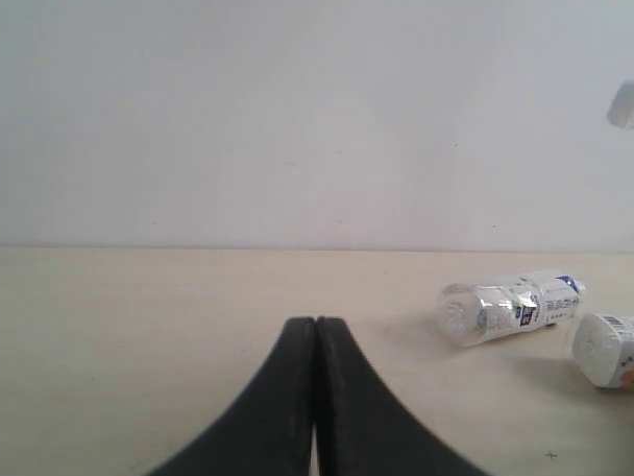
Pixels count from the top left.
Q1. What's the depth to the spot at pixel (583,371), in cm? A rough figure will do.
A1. Its depth is about 54 cm.

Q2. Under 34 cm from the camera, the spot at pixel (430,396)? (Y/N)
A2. N.

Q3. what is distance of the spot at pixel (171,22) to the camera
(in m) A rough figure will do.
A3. It's 0.55 m away.

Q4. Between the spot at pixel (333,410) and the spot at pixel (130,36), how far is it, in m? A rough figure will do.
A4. Approximately 0.56 m.

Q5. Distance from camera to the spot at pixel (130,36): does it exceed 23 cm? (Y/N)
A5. Y.

